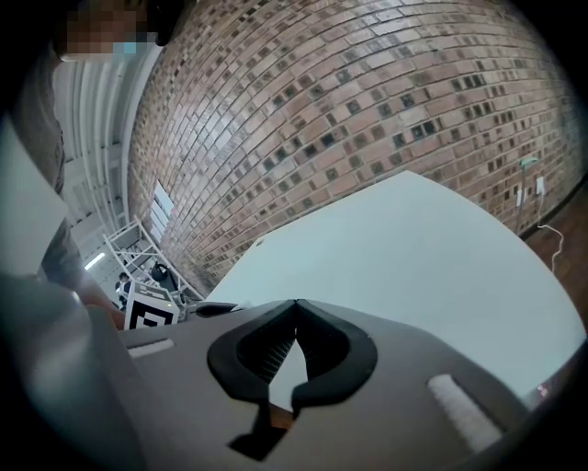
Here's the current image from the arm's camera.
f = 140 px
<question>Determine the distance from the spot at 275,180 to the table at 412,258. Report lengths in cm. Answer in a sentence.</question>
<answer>In the real scene, the spot at 275,180 and the table at 412,258 are separated by 58 cm, point to point.</answer>
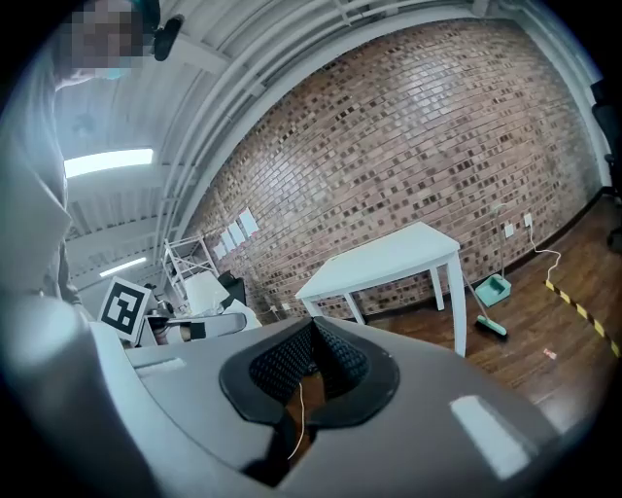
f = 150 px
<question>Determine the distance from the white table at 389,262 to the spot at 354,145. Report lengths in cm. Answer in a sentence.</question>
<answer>In the real scene, the white table at 389,262 and the spot at 354,145 are separated by 92 cm, point to point.</answer>
